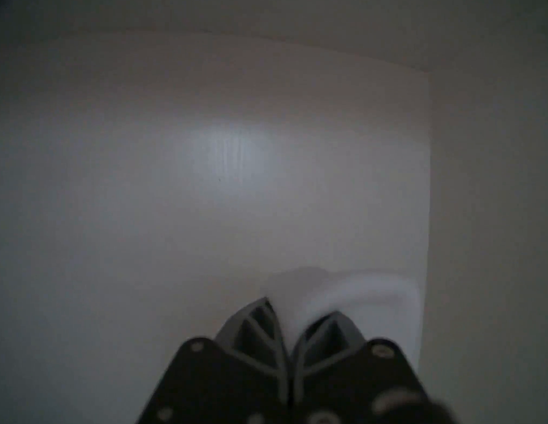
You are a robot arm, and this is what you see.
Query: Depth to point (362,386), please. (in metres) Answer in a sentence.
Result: Relative to the camera, point (362,386) sits at a depth of 0.058 metres.
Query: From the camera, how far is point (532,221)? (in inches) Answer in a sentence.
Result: From the viewpoint of this photo, point (532,221) is 9.0 inches away.
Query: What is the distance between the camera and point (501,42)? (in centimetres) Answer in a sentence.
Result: The z-distance from the camera to point (501,42) is 24.8 centimetres.
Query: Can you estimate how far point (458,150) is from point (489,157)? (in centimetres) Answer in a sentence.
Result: The real-world distance between point (489,157) and point (458,150) is approximately 5.2 centimetres.
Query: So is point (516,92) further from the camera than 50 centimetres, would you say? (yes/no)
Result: No.
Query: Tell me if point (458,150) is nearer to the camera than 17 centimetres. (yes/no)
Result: No.
